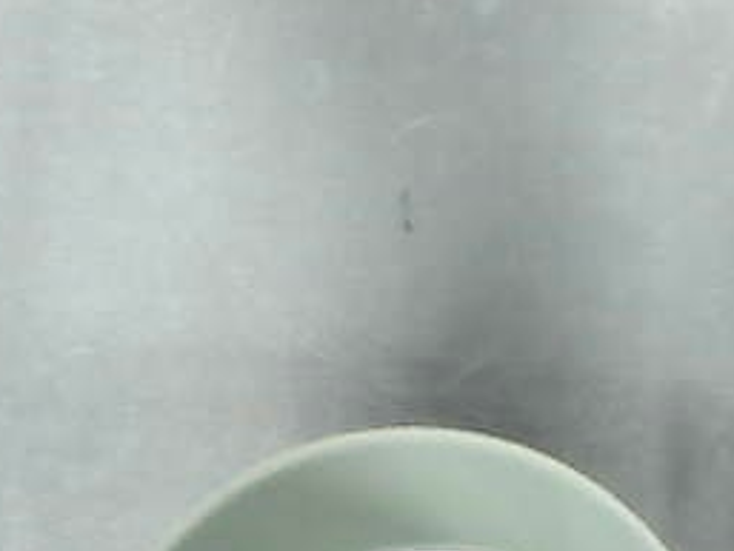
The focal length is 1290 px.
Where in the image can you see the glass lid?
[361, 172]

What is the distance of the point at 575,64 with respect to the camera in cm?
47.3

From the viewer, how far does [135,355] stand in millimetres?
441

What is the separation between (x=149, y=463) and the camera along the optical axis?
0.43 meters

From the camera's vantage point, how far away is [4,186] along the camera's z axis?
459 mm

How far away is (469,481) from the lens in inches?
4.55

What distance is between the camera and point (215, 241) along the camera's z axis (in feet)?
1.49

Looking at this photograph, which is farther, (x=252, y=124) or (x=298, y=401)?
(x=252, y=124)

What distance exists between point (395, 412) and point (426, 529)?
1.065ft

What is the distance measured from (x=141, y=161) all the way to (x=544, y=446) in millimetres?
170

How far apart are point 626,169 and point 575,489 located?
1.140 ft

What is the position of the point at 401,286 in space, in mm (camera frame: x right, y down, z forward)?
(12, 4, 448)

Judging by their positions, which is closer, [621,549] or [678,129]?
[621,549]

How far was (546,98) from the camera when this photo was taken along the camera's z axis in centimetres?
46.9

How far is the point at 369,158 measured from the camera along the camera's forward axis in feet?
1.52

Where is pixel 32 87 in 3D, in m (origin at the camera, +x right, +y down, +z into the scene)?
(-0.115, -0.064, 0.471)

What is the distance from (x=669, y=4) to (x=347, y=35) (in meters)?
0.12

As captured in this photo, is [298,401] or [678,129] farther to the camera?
[678,129]
